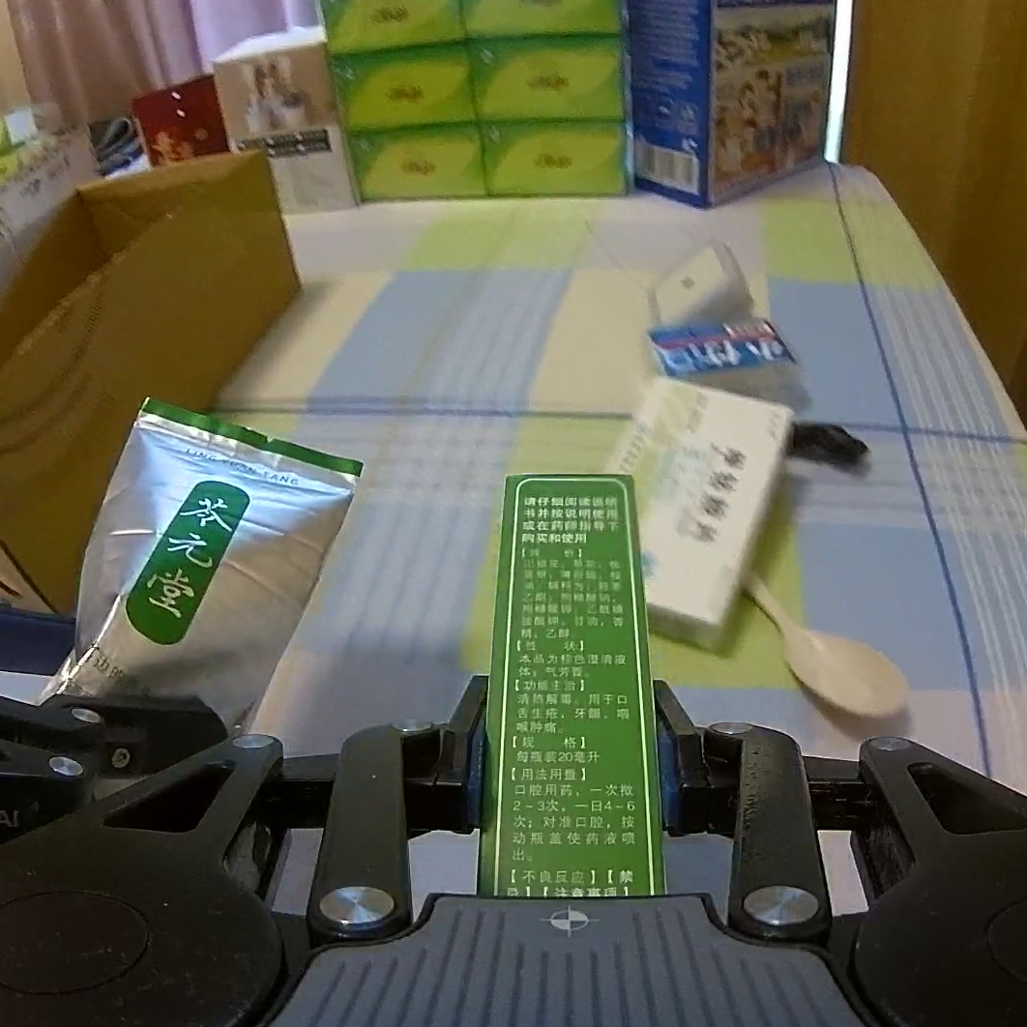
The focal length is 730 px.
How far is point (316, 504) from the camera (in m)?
0.208
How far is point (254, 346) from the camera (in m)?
0.484
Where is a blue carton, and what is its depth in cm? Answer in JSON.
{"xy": [730, 48], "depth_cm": 50.1}
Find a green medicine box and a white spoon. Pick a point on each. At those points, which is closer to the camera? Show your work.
Green medicine box: at (575, 677), depth ≈ 11.8 cm
White spoon: at (836, 667), depth ≈ 27.7 cm
Comparison: 11.8 < 27.7
Closer: green medicine box
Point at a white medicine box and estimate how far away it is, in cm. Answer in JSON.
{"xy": [706, 513], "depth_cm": 30.5}
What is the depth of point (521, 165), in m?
0.606
